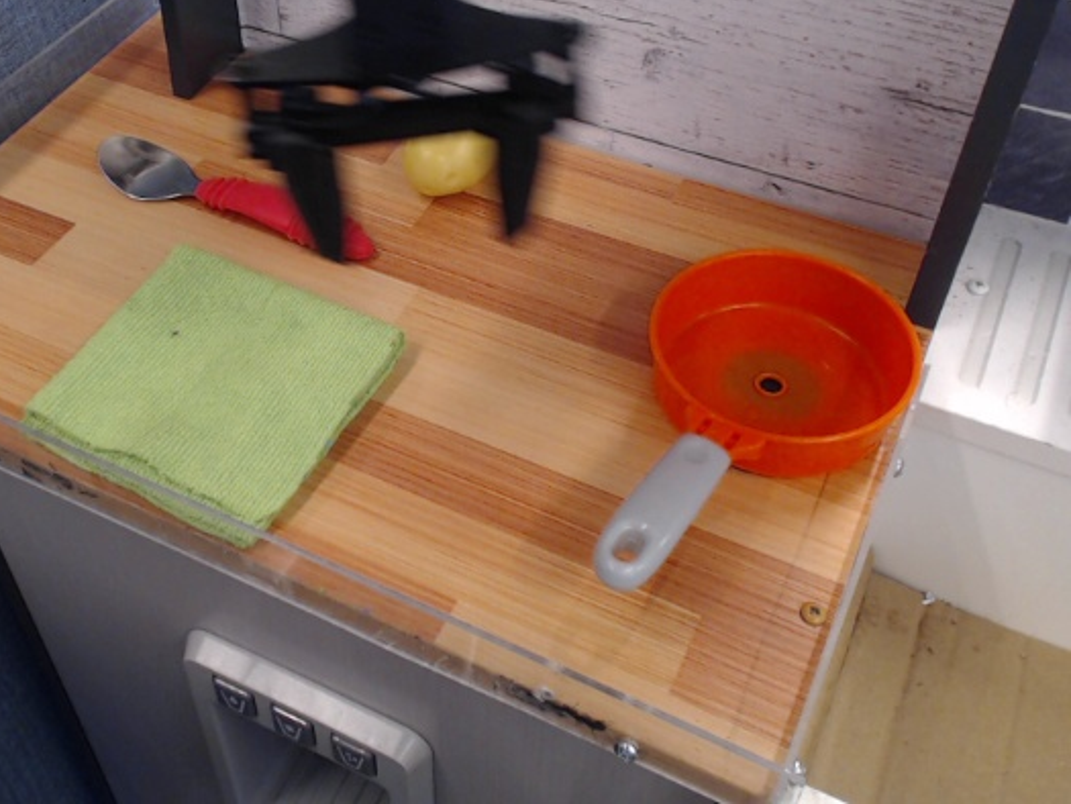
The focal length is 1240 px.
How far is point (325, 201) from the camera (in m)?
0.369
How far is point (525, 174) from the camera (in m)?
0.366
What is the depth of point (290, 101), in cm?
35.7
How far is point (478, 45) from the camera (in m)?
0.348
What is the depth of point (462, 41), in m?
0.351
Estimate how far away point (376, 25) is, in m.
0.334
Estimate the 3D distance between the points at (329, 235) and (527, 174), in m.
0.063
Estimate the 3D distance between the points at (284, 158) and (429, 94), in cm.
4.7
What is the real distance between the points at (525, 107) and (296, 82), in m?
0.065
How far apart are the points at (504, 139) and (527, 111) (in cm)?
1.1
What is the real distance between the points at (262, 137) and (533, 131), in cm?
7.9
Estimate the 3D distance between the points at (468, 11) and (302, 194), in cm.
7.2
